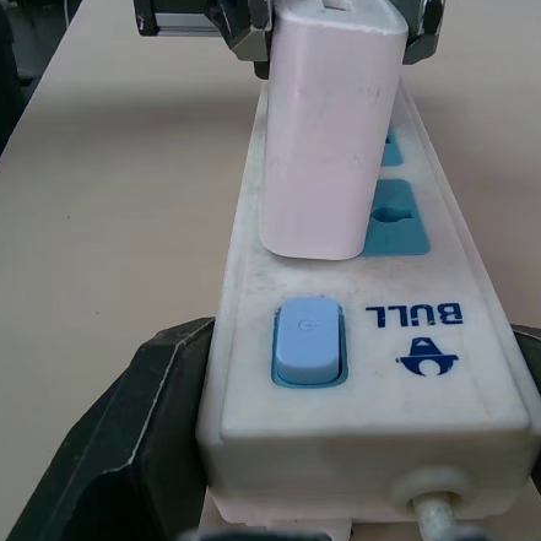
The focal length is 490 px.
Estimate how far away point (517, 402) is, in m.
0.074
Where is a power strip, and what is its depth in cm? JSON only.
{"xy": [431, 407], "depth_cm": 7.3}
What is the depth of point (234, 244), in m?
0.107
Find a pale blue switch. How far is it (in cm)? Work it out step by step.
Pixel: (308, 320)
Edge pixels: (276, 341), (339, 341)
Size in pixels = 339 - 276 = 63 px
Actual size ≈ 1.0 cm
Depth = focal length × actual size / size in pixels = 490 × 1.0 / 63 = 7.8 cm
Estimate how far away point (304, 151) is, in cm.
8.6
